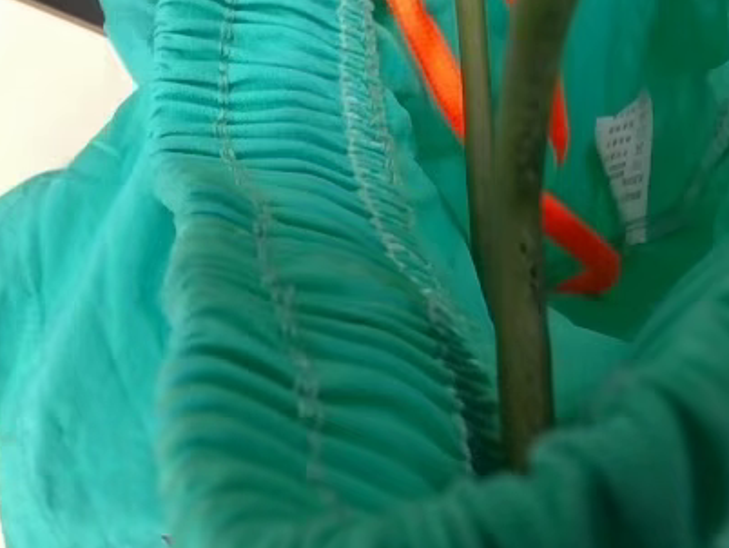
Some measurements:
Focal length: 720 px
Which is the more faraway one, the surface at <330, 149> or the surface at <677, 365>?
the surface at <330, 149>
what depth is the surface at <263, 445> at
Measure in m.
0.084 m
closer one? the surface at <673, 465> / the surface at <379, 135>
the surface at <673, 465>
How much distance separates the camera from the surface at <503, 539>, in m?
0.068 m
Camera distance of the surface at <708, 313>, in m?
0.082 m
